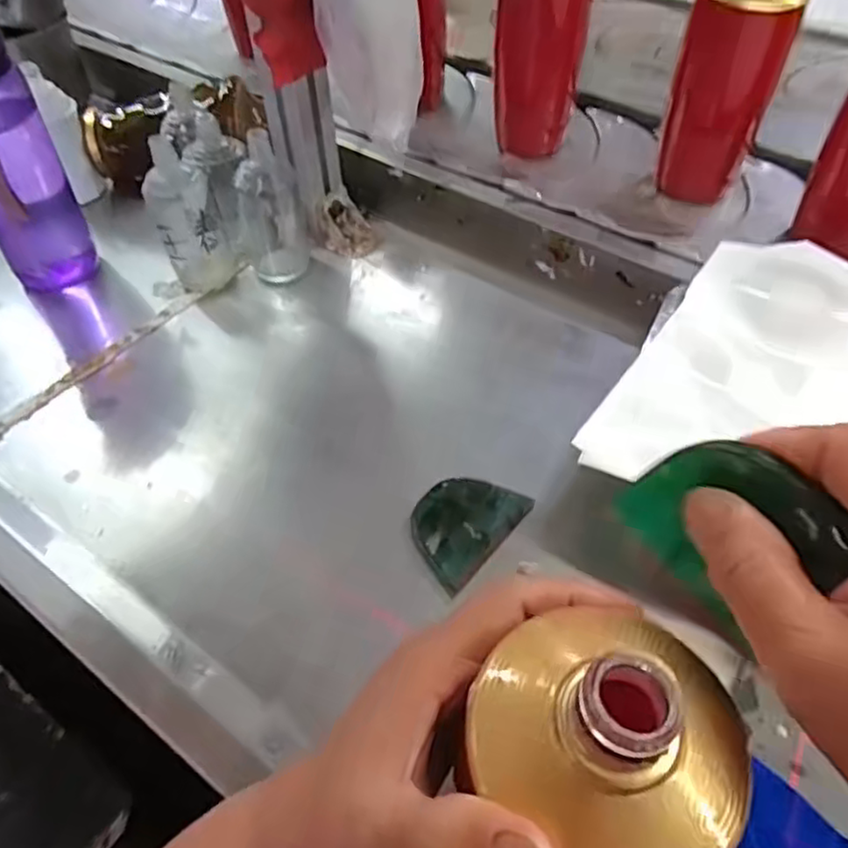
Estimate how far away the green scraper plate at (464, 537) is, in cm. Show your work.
Edges: (531, 498), (448, 595)
Actual span ≈ 8.2 cm
Apparent span = √((531 - 448)² + (595 - 498)²) = 128 px
Focal length ≈ 670 px
Depth = focal length · actual span / apparent span = 670 · 8.2 / 128 = 42.9 cm
